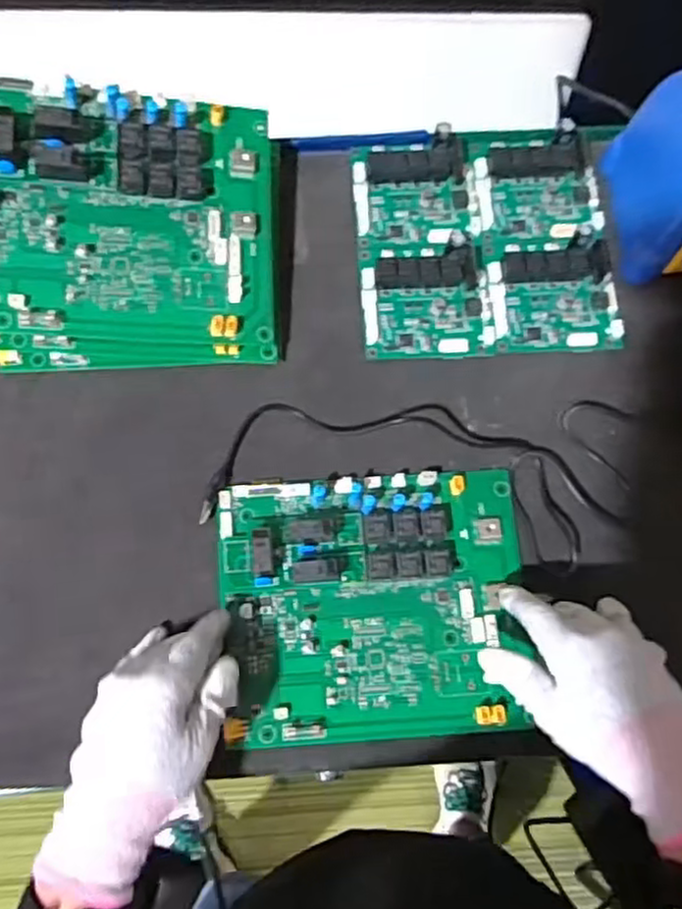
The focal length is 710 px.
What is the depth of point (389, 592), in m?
0.448
